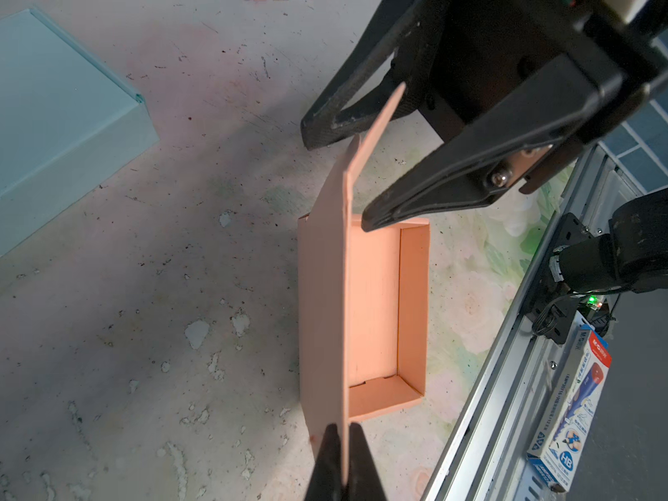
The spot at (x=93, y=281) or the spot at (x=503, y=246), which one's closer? spot at (x=93, y=281)
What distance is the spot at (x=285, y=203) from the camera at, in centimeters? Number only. 30.4
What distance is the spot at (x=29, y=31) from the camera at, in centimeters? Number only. 23.7
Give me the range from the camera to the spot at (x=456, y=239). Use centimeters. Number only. 36.2
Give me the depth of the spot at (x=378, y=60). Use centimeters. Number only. 11.8
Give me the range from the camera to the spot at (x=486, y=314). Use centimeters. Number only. 34.0
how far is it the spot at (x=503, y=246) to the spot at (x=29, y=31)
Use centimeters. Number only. 51.5
